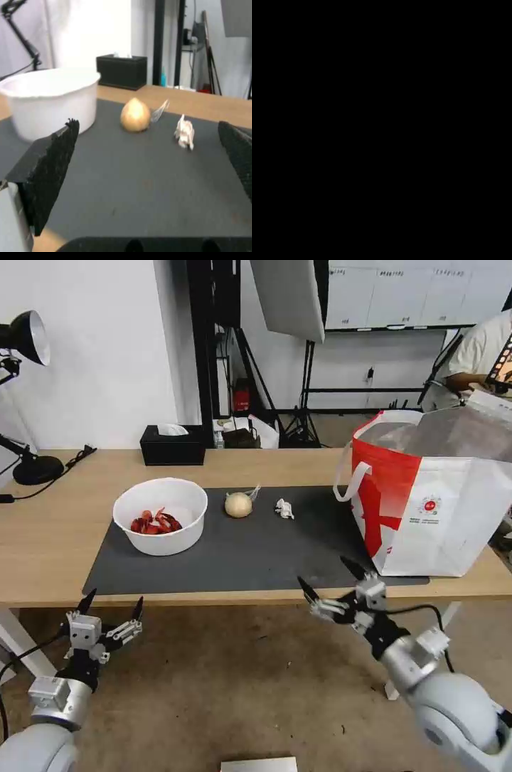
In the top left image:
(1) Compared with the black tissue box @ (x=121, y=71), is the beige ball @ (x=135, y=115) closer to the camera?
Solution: yes
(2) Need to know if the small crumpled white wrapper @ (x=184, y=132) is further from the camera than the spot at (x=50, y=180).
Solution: yes
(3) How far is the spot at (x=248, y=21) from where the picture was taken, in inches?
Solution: 53 in
